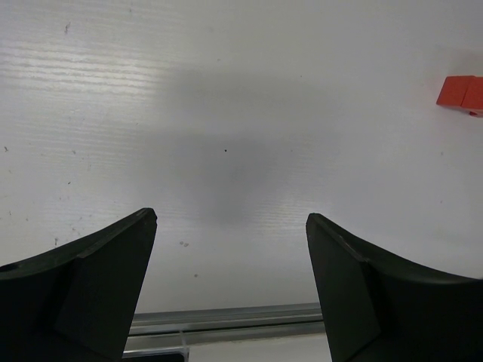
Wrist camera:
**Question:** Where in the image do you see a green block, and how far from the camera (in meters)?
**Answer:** Not found.

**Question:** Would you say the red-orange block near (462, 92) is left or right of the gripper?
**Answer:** right

